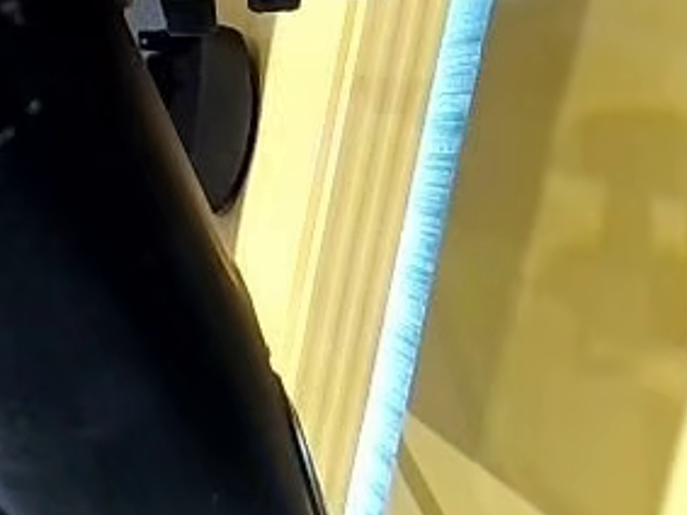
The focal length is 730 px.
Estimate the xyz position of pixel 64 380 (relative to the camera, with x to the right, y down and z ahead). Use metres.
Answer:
(-0.027, 0.012, 0.067)

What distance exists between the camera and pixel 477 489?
846mm

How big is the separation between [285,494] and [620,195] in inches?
26.89

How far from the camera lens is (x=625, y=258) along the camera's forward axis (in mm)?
713

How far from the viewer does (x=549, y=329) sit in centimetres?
77.8

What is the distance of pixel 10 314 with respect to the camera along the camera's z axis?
0.201 feet

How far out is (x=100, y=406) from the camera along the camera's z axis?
70 mm

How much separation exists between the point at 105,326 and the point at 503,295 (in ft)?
2.620

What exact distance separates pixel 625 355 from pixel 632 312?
0.039 m

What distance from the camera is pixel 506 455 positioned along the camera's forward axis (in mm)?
815

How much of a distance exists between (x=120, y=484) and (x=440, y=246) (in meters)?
0.881

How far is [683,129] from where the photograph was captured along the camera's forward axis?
675 mm

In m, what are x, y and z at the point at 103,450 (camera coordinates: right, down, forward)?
(-0.025, 0.020, 0.073)

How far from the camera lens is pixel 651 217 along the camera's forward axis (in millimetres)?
692

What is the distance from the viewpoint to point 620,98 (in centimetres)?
73.6

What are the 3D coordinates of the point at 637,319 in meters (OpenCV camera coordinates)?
(0.245, 0.051, 0.694)
